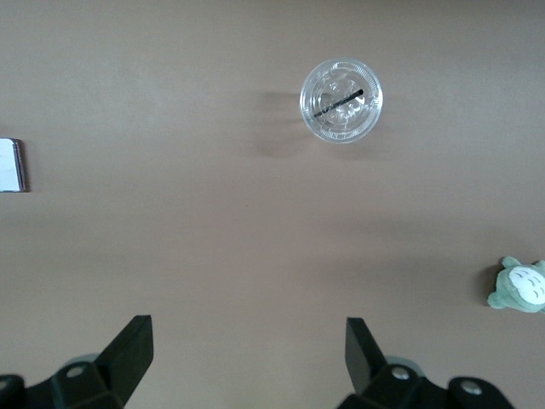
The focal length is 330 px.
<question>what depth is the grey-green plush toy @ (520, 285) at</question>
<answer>Around 20.5 inches</answer>
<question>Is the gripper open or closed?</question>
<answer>It is open.</answer>
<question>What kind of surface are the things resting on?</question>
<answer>They are on a plain, smooth, beige-grey surface.</answer>
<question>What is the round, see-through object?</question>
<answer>It looks like a clear glass or cup with a thin dark item in it.</answer>
